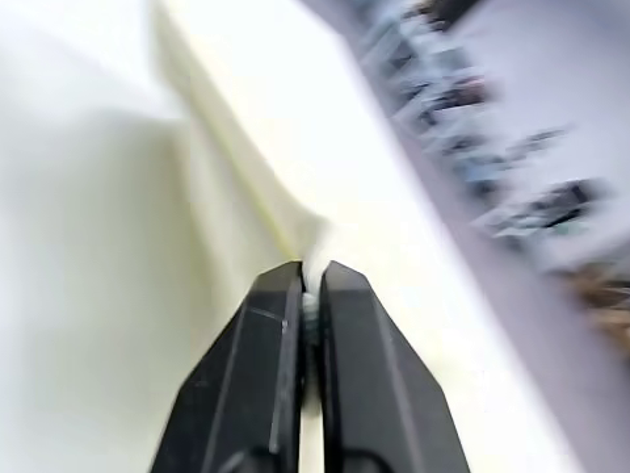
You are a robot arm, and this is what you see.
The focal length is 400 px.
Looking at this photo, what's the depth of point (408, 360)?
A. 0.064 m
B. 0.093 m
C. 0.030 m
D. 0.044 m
A
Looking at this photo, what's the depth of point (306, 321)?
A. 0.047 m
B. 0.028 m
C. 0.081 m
C
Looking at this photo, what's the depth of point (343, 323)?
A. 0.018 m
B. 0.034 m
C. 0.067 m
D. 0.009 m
C
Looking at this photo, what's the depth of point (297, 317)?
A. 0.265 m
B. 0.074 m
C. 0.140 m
B
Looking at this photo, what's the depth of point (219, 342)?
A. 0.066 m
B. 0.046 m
A
